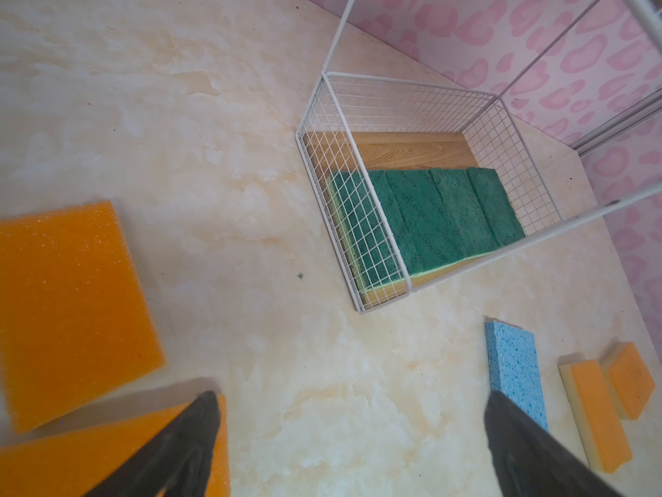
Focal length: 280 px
What is the remaining forward travel for the fingers to reach the blue sponge @ <515, 377>? I need it in centimetres. A rough figure will do. Answer in JSON.
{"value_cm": 16}

Which way, and how far, should the hand shift sideways to be centered on the orange sponge @ <74, 340>? I need it in centimetres. A rough figure will do. Answer in JSON. Positive means right.
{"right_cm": -16}

For alignment with the blue sponge @ <515, 377>, would you move the gripper left or right? Answer in JSON.
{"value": "right"}

